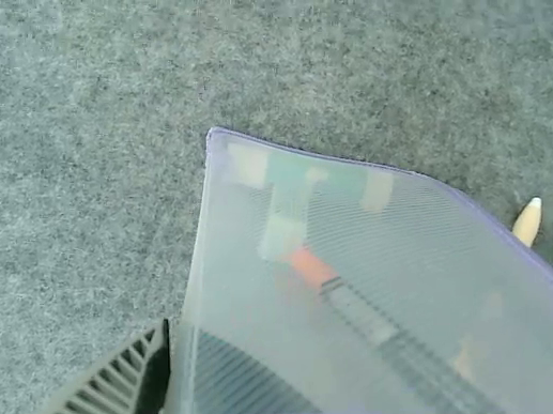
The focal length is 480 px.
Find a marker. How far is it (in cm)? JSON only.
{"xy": [527, 224], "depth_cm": 25.8}
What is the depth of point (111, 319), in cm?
25.0
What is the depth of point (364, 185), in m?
0.25
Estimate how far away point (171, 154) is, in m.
0.26
